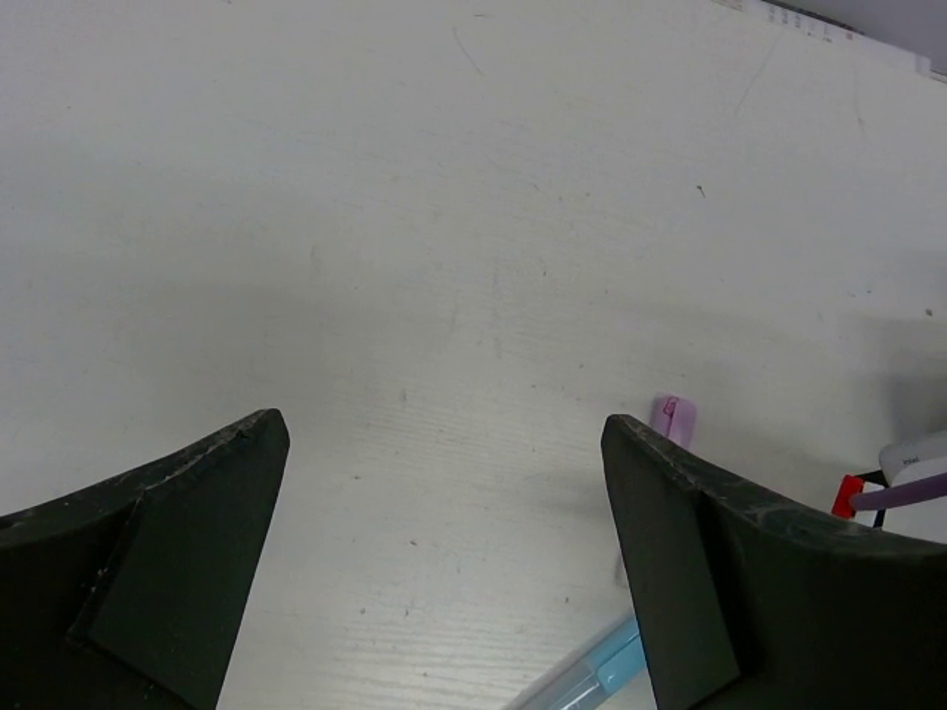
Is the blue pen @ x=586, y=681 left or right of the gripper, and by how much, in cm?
Right: 7.3 centimetres.
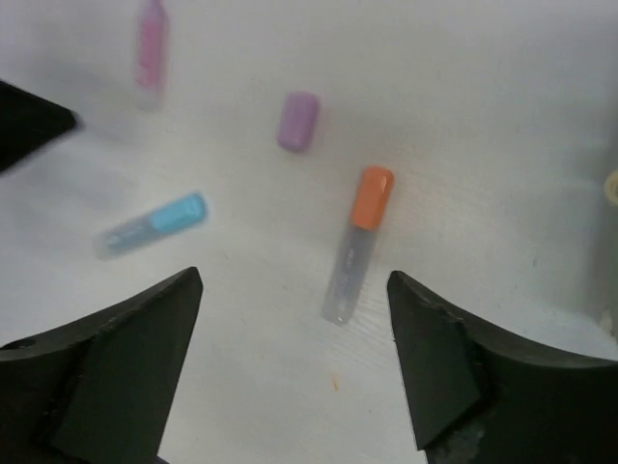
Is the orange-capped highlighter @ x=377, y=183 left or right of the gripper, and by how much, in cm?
Right: 5.4 centimetres.
